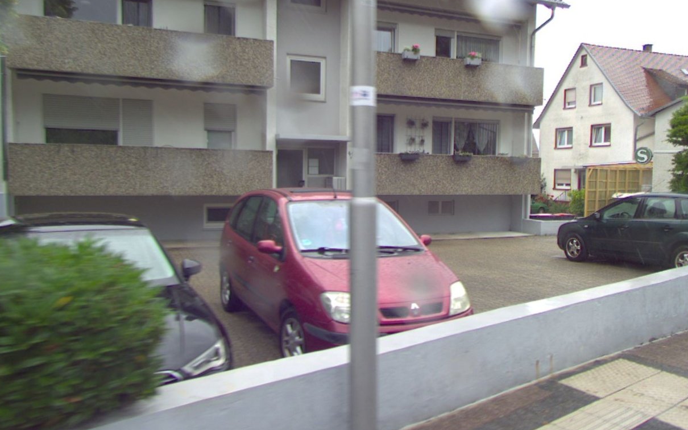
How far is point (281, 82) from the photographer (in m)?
16.4

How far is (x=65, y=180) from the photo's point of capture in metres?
13.1

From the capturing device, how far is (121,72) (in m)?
13.4

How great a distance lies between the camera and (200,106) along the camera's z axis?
15625 mm

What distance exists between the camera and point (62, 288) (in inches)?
227

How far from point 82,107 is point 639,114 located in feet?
101

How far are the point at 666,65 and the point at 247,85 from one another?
34.0 metres

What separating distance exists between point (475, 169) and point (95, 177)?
34.6 ft

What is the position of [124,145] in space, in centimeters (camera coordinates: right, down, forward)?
(-524, -159, 1352)

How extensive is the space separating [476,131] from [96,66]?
1202cm

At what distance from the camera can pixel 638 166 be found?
33056 millimetres

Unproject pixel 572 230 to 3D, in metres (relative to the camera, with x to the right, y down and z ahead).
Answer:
(5.10, 0.32, 12.50)

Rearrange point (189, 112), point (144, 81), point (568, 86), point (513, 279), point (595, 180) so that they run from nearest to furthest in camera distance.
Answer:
point (513, 279), point (144, 81), point (189, 112), point (595, 180), point (568, 86)

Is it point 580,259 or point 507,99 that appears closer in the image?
point 580,259

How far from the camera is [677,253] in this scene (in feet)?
33.0

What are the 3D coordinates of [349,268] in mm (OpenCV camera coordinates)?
(56, 450, 4948)

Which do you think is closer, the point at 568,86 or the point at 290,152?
the point at 290,152

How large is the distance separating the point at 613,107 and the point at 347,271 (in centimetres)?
3497

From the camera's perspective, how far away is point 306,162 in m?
16.9

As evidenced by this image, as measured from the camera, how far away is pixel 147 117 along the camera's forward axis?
599 inches

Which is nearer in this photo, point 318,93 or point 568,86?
point 318,93

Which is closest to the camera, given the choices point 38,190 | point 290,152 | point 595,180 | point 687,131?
point 687,131

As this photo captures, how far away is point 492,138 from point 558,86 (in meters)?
21.4
